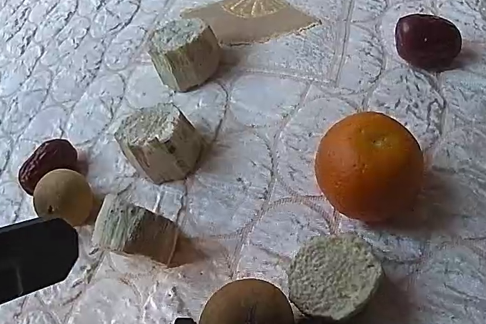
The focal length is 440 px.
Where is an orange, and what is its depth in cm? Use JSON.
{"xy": [369, 163], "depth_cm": 12.2}
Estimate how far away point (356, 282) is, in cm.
11.8
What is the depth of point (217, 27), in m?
0.21
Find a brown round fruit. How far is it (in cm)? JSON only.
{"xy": [246, 318], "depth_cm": 11.2}
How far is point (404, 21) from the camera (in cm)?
15.4
